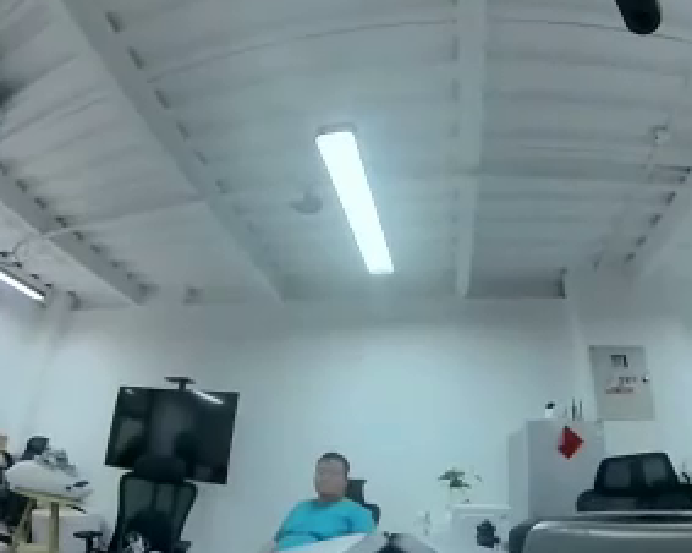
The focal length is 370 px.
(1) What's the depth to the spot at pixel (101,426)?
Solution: 3.3 m
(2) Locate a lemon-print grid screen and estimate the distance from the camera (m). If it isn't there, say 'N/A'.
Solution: N/A
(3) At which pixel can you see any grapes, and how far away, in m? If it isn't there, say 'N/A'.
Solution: N/A
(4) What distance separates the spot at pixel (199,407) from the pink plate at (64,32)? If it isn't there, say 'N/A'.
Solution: N/A
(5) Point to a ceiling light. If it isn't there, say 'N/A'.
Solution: (355,201)
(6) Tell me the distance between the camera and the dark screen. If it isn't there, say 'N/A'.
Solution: 3.2 m
